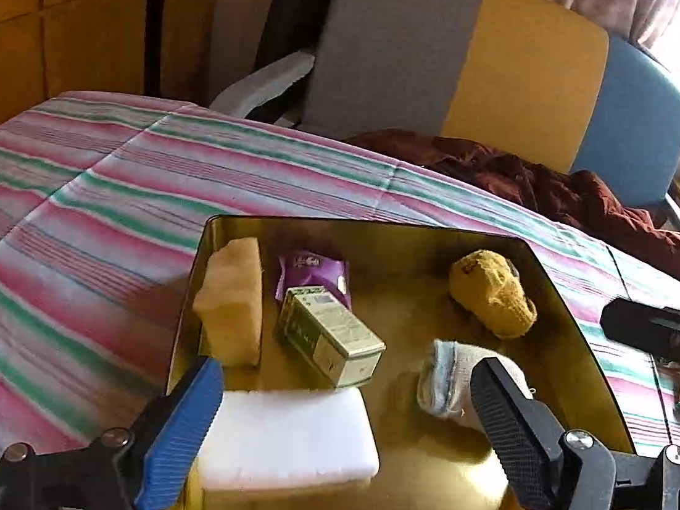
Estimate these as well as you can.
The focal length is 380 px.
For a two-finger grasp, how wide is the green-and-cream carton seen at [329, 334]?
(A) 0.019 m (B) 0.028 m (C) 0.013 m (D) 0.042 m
(D) 0.042 m
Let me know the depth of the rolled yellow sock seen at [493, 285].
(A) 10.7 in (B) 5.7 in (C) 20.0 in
(A) 10.7 in
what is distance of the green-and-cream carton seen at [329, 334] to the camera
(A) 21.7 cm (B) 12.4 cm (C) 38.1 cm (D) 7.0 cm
(A) 21.7 cm
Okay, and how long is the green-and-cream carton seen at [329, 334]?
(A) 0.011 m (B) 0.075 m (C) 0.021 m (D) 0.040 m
(B) 0.075 m
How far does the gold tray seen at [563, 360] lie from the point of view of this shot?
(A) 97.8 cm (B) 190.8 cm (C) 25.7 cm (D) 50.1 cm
(C) 25.7 cm
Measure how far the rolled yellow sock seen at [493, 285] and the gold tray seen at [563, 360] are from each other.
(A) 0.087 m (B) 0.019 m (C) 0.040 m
(A) 0.087 m
